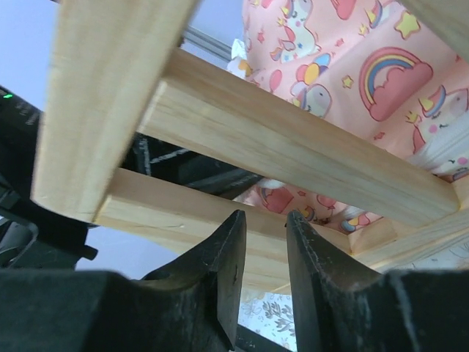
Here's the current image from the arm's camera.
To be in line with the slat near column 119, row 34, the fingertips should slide four centimetres to the left.
